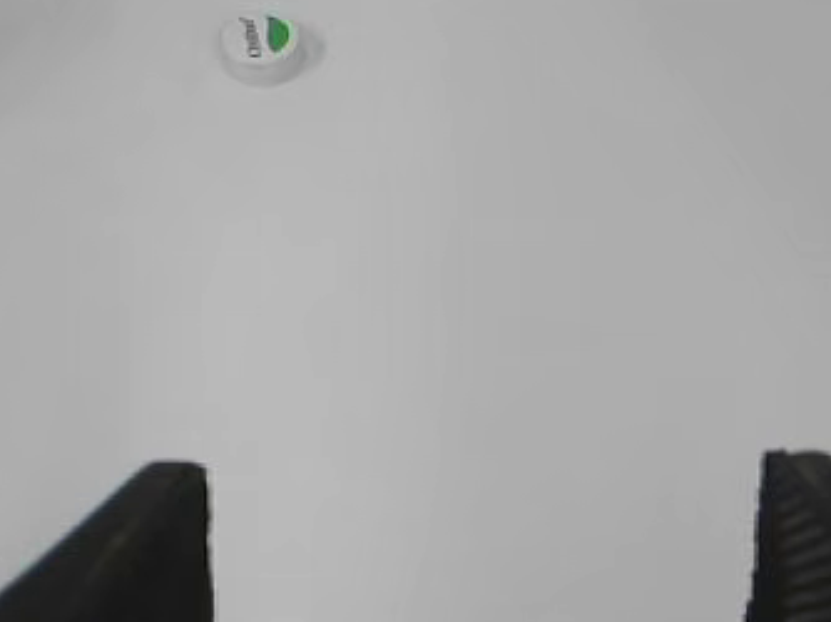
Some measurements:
Q: the white cap broader than 1.4 cm
Reply YES or NO.
A: YES
